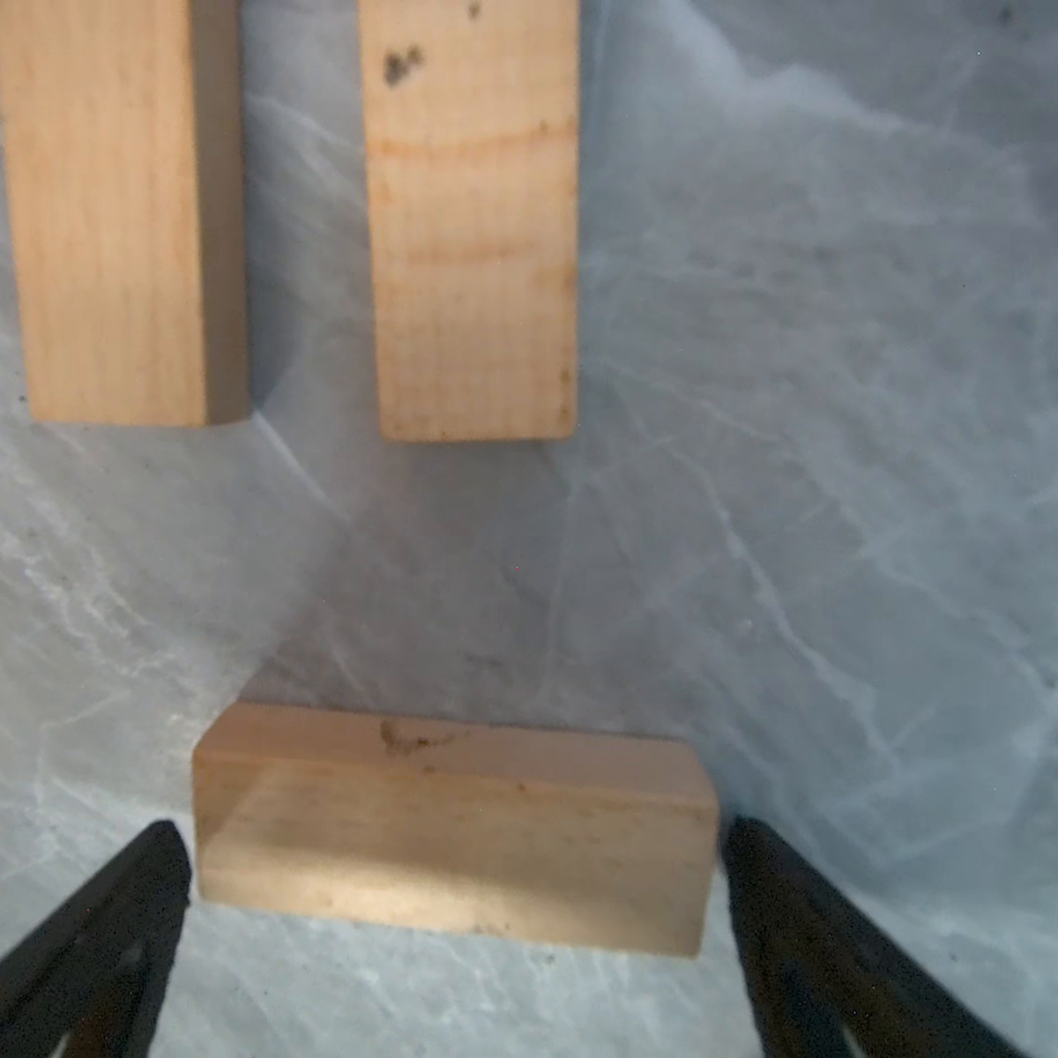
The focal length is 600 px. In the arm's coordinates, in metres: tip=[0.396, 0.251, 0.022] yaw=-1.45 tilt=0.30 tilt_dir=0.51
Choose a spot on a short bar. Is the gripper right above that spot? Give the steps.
Short bar: pixel (452, 825)
Going straight down, the gripper lands at: (447, 852)
Offset right in the image: about 0.002 m
Offset up in the image: about 0.010 m
Image right, in the arm's axes = (cos(yaw), sin(yaw)) = (cos(-1.45), sin(-1.45)) = (0.121, -0.993)
Image up, in the arm's axes = (-sin(yaw), cos(yaw)) = (0.993, 0.121)
Move = offset right * image right + offset up * image up = 0.002 * (0.121, -0.993) + 0.010 * (0.993, 0.121) = (0.010, -0.001) m
Goal = tip + move = (0.396, 0.251) + (0.010, -0.001) = (0.406, 0.250) m
Distance to move = sqrt(0.010^2 + (-0.001)^2) = 0.010 m
Lined up (within 0.02 m)? 0.010 < 0.02, so yes
